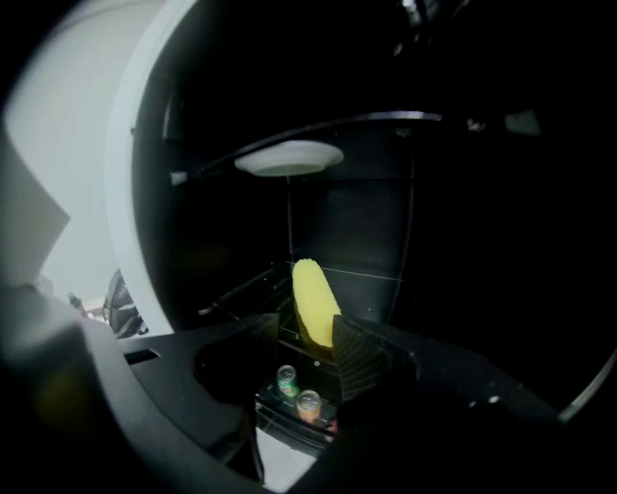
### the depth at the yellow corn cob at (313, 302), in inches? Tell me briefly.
5.8 in.

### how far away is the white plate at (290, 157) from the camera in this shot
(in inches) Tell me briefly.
6.9 in.

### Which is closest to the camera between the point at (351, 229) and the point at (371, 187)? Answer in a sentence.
The closer one is the point at (371, 187).

